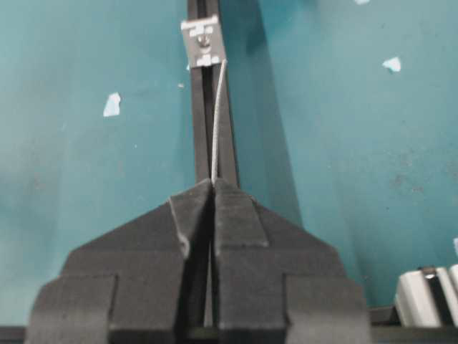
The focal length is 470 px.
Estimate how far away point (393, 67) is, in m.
0.286
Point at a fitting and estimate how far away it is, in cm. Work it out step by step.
Location: (204, 42)
Edge pixels: (185, 46), (222, 38)
Span in pixels = sqrt((222 - 185)**2 + (46 - 38)**2) = 38 px
Physical span ~ 2.0 cm
Distance = focal length * physical span / span in pixels = 470 * 2.0 / 38 = 24.7 cm
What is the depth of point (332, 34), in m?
0.310
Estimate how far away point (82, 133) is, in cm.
29.2
